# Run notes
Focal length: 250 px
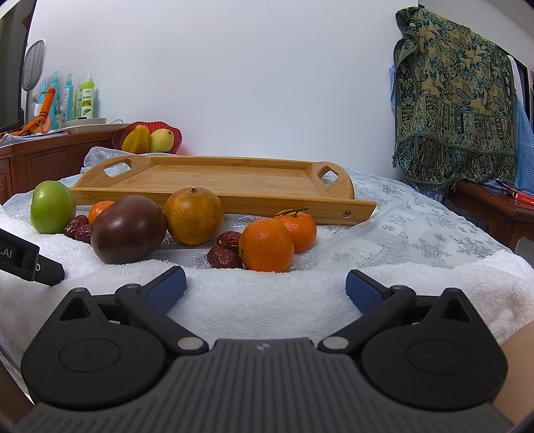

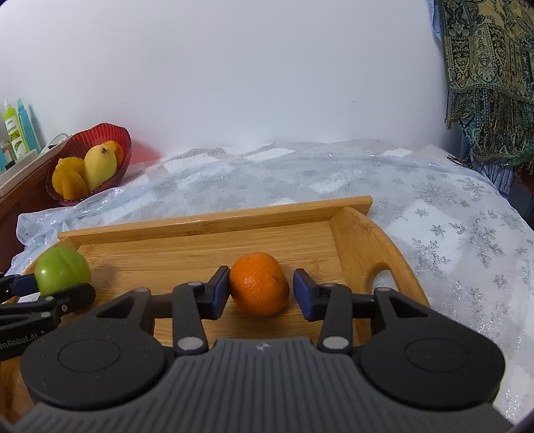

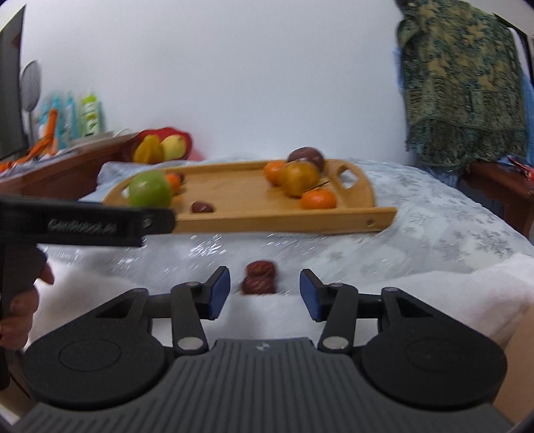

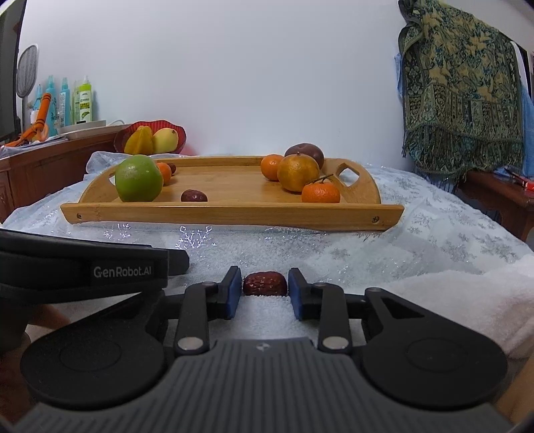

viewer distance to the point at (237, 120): 73.9 cm
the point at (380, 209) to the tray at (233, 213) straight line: 13.5 cm
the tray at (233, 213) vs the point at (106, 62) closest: the tray at (233, 213)
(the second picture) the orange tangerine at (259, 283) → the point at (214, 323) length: 5.1 cm
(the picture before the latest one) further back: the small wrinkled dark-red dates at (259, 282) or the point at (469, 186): the point at (469, 186)
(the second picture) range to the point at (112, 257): 22.3 cm
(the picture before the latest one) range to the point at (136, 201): 25.7 cm
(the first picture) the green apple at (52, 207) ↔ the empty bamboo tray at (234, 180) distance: 24.8 cm
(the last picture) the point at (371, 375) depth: 4.3 cm
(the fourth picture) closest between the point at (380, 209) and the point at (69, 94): the point at (380, 209)
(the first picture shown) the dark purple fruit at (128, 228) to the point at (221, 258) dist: 6.8 cm
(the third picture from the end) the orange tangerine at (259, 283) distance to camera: 13.5 cm
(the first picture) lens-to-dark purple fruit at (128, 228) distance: 15.1 cm
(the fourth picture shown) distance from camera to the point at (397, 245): 20.4 cm
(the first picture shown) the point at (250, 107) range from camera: 74.2 cm
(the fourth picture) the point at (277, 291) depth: 12.7 cm
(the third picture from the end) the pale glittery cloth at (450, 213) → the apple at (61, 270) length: 37.9 cm
